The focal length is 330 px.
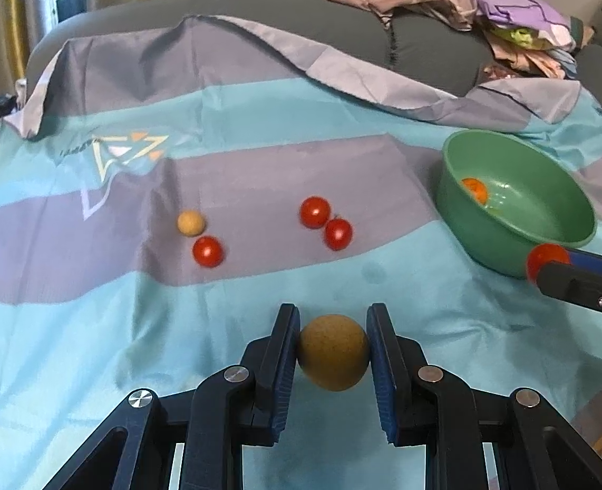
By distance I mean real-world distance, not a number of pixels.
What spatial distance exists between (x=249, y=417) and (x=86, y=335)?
0.713 ft

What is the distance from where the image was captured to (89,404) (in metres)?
0.166

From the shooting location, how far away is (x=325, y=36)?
517 mm

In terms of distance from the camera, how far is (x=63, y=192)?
13.22 inches

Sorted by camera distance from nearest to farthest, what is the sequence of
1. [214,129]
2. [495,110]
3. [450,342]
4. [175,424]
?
[175,424], [450,342], [214,129], [495,110]

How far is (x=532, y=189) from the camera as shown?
35.6cm

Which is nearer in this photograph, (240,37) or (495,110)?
(240,37)

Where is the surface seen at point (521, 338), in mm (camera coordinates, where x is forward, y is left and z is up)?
(202, -168, -76)

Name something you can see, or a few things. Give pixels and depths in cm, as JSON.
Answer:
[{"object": "small tan fruit", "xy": [190, 222], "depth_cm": 30.0}, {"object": "bowl", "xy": [474, 231], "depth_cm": 27.4}, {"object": "round brown fruit", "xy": [332, 352], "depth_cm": 10.0}, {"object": "grey sofa", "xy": [443, 52], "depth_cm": 56.2}, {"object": "single tomato", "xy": [207, 251], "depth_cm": 27.7}]

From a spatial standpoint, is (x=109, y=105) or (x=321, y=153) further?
(x=109, y=105)

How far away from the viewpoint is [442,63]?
573 millimetres

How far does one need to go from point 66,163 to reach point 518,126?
817mm

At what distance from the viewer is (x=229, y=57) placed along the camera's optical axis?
0.493 metres

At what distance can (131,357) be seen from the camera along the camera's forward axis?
0.636 ft

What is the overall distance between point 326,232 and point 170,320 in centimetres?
16.2

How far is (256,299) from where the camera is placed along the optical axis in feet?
0.880

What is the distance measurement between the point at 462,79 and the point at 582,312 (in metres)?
0.569

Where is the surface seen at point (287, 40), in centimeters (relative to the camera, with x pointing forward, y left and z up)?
(48.3, 3.3, 35.2)
